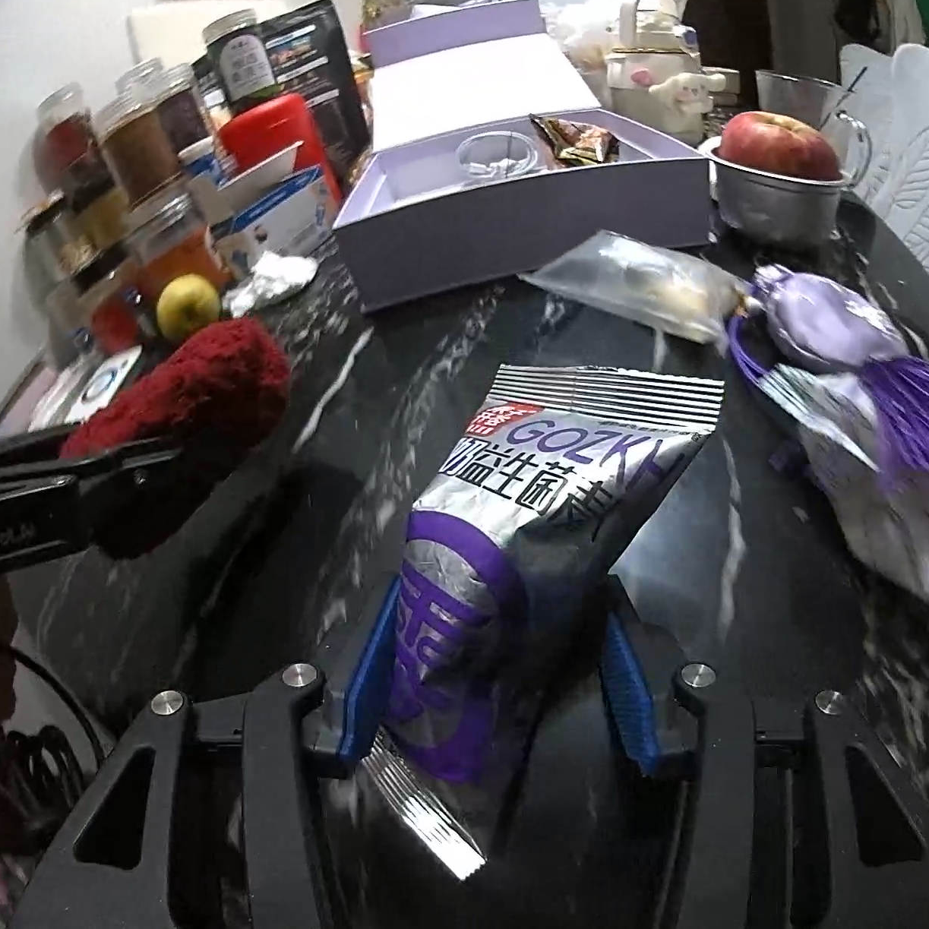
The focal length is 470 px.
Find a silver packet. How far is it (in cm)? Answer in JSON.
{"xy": [570, 457], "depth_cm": 8.9}
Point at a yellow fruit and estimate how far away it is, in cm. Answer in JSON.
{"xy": [190, 303], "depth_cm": 28.0}
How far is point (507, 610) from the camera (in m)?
0.082
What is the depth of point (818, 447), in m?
0.124
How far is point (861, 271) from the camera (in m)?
0.211
